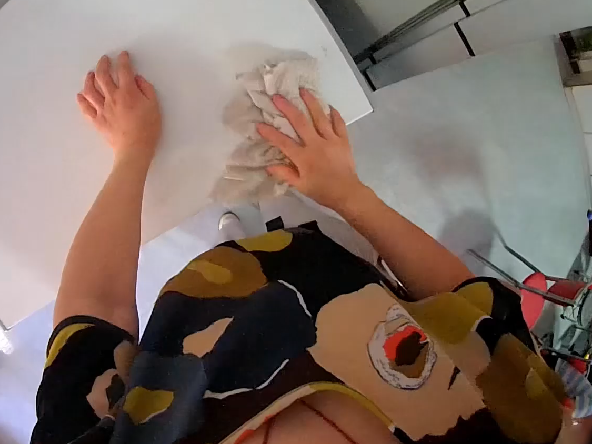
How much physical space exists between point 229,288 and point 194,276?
44mm

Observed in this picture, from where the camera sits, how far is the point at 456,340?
25.7cm

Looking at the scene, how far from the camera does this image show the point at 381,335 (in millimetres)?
233

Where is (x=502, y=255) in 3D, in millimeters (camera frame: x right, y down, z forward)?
(1286, 217, 1696)

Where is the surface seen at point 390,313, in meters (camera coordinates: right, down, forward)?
(0.081, 0.076, 0.257)

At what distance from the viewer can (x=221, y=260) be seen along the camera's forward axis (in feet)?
1.200

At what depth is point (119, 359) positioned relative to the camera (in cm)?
21.0

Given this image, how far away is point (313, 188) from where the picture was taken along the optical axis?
1.414ft

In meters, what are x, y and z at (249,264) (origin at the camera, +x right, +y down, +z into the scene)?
(-0.052, 0.049, 0.365)

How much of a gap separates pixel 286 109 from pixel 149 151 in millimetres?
191

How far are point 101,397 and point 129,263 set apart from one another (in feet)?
0.529

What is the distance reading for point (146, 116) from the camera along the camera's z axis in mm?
374

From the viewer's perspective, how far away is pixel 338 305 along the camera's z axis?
26.5cm

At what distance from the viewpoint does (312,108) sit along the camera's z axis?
16.73 inches

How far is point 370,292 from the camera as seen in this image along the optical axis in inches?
11.11
